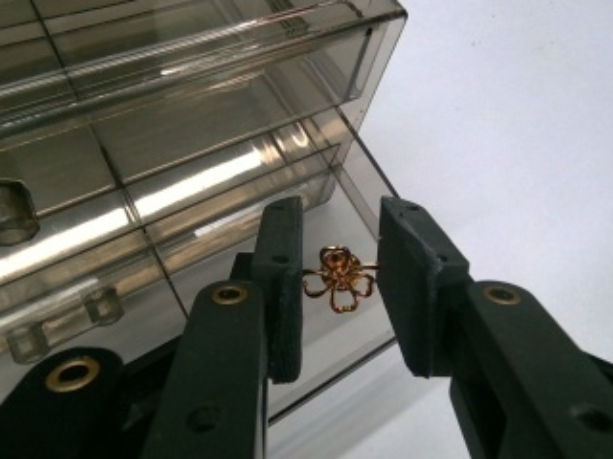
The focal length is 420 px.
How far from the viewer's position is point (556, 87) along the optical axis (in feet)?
0.859

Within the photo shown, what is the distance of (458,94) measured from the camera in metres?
0.244

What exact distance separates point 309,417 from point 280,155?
99mm

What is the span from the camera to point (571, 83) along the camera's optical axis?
0.266 m

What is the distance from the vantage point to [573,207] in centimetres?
22.2

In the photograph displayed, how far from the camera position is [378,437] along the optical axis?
159 millimetres

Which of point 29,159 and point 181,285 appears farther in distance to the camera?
point 181,285

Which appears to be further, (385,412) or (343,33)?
(385,412)

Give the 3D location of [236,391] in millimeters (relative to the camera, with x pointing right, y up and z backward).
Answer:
(-9, -21, -55)

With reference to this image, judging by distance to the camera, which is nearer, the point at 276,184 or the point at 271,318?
the point at 271,318

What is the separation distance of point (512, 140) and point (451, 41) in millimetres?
79

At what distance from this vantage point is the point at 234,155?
12.2 cm

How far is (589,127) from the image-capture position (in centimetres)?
25.1

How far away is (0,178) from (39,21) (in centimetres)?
6.9

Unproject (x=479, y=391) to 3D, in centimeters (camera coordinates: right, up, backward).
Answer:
(3.0, -2.8, -7.1)

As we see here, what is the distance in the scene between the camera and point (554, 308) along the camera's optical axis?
0.638ft

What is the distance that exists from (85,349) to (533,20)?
33.9 centimetres
